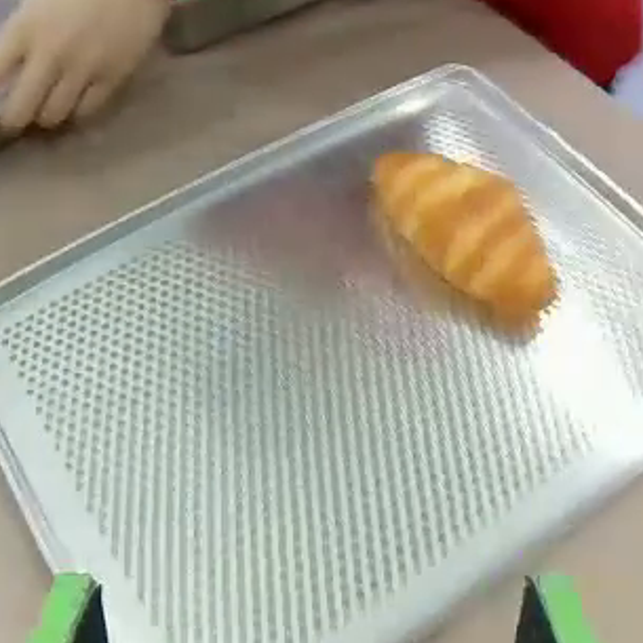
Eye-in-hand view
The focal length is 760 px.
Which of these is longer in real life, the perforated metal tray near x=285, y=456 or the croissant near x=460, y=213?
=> perforated metal tray
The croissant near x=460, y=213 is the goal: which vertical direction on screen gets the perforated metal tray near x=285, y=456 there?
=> up
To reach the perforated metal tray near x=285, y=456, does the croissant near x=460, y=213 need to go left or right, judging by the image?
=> left
